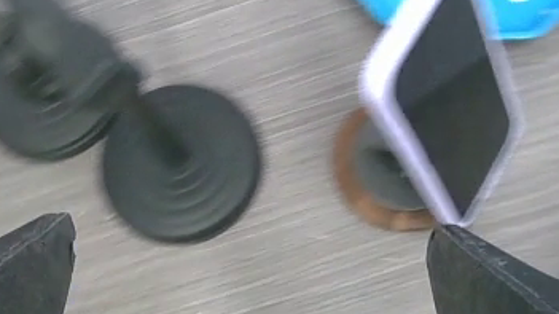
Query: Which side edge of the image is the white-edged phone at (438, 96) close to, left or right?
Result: right
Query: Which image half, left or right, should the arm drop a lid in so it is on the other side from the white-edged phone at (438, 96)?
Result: left
